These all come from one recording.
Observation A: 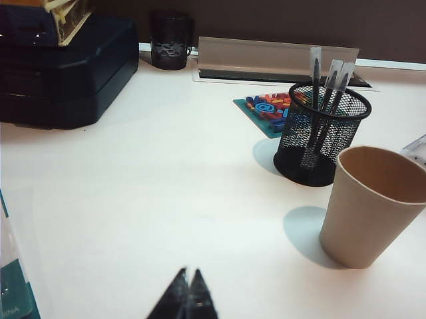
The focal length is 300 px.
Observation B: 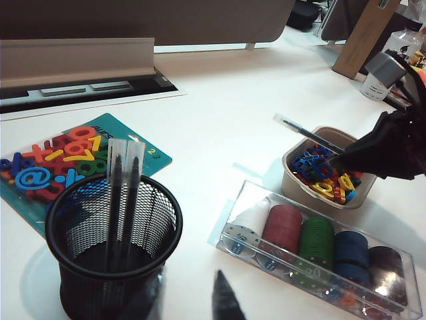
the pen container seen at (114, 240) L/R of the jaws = Left
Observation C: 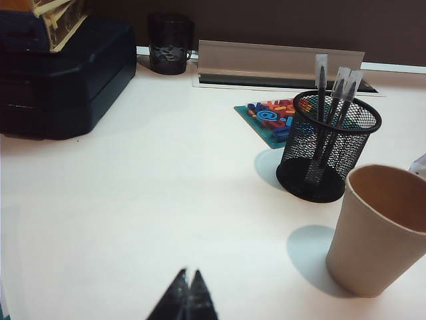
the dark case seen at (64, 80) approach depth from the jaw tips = 28.8 cm
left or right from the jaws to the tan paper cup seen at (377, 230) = Right
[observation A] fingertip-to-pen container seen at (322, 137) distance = 27.0 cm
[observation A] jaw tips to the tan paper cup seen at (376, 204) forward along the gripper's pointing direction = 11.6 cm
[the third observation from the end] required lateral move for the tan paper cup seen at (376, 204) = Right
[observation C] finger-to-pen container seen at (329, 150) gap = 24.7 cm
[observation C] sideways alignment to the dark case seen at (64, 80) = 17.3 cm to the left
